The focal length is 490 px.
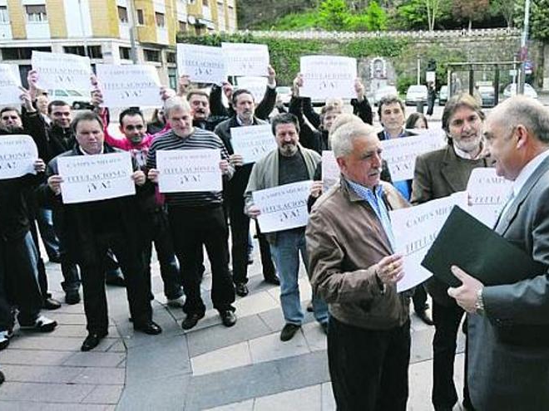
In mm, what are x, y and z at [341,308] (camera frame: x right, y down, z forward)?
(328, 504, 2409)

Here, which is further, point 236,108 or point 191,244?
point 236,108

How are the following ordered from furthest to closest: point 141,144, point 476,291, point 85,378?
point 141,144 → point 85,378 → point 476,291

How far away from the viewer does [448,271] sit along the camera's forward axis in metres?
1.85

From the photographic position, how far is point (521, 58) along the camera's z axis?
27316mm

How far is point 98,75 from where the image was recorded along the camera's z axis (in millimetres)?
4791

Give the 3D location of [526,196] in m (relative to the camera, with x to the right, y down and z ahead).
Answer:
(0.90, -0.03, 1.73)

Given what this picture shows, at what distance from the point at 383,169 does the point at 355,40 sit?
44.7 m

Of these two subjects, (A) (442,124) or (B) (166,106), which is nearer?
(A) (442,124)

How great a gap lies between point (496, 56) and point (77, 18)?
1330 inches

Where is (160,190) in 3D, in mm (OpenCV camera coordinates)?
(-944, -125, 4167)

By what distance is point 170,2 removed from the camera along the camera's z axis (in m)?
43.0

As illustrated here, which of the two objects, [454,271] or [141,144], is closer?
[454,271]

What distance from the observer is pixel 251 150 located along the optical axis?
4900 millimetres

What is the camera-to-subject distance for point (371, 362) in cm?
241

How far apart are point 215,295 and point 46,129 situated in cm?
231

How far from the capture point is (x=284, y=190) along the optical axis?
159 inches

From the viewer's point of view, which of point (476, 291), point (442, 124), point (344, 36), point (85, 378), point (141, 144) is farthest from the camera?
point (344, 36)

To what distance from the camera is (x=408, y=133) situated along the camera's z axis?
4458 millimetres

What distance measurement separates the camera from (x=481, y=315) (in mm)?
1839

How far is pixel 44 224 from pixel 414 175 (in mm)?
5012

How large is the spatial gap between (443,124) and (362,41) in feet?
146

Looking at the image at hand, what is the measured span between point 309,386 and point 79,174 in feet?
7.78
